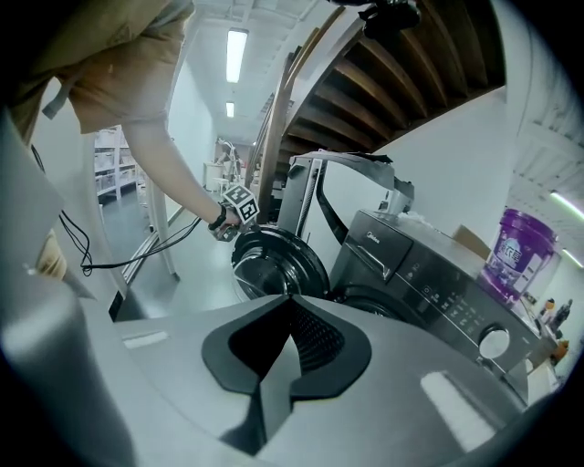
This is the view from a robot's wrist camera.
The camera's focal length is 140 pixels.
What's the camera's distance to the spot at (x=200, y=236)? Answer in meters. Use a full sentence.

The depth of the spot at (x=200, y=236) is 1.50 meters.

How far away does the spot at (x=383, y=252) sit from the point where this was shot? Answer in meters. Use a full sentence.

In camera coordinates, the spot at (x=383, y=252) has a depth of 0.32 meters.

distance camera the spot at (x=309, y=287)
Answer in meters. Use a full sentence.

The depth of the spot at (x=309, y=287) is 0.49 meters.

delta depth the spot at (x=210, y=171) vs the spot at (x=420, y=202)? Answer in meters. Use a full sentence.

Along the optical axis, the spot at (x=210, y=171) is offset behind the spot at (x=420, y=202) by 1.93 meters.

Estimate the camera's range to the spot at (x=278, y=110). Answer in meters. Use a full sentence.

Looking through the camera, the spot at (x=278, y=110) is about 1.21 meters away.

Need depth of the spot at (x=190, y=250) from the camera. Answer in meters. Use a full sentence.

The depth of the spot at (x=190, y=250) is 1.23 meters.

